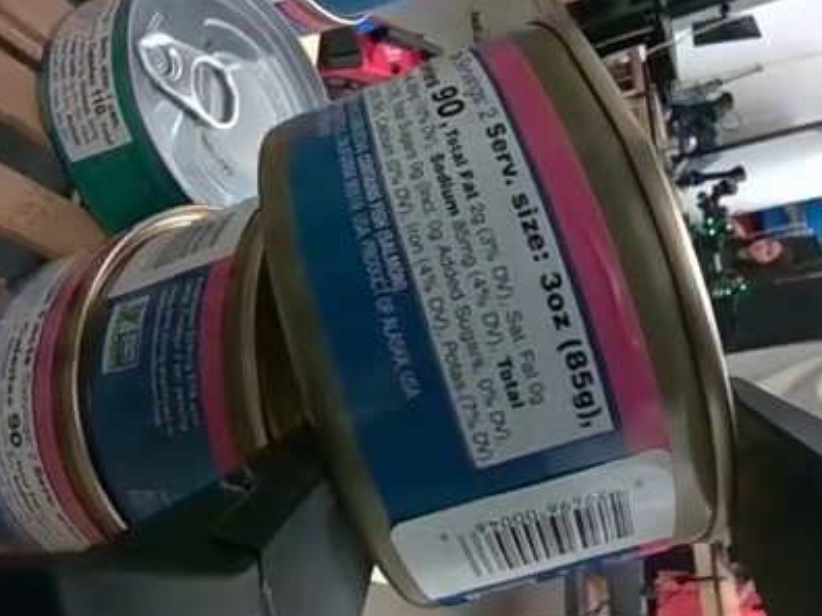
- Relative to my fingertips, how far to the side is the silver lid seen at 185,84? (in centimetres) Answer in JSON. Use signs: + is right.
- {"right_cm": -9}
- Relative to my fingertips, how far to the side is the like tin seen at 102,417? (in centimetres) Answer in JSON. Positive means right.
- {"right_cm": -8}
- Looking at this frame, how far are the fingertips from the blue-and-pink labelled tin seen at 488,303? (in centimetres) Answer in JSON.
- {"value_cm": 4}
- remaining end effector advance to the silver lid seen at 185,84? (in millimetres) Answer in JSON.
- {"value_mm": 89}
